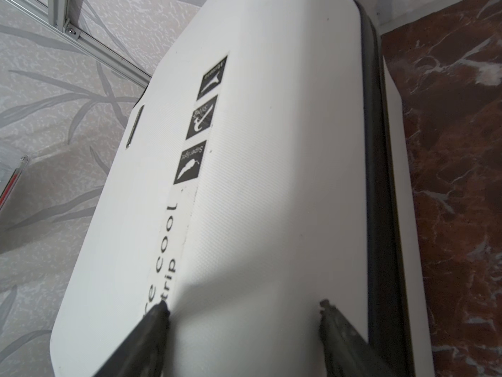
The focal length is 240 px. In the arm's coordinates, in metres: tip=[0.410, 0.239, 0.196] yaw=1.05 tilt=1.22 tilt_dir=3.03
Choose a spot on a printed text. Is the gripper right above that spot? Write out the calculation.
Printed text: pixel (166, 252)
Spot straight below the gripper: (237, 316)
Gap right in the picture ≈ -0.029 m
Gap up in the picture ≈ 0.026 m
Picture right, in the arm's axes = (cos(yaw), sin(yaw)) = (cos(1.05), sin(1.05)) = (0.498, 0.867)
Picture up, in the arm's axes = (-sin(yaw), cos(yaw)) = (-0.867, 0.498)
Move = gap right · picture right + gap up · picture up = -0.029 · (0.498, 0.867) + 0.026 · (-0.867, 0.498) = (-0.037, -0.012) m
New position = tip + move = (0.410, 0.239) + (-0.037, -0.012) = (0.373, 0.227) m
Distance to move = √((-0.037)² + (-0.012)²) = 0.039 m
Lined up (within 0.02 m)? 0.039 ≥ 0.02, so no
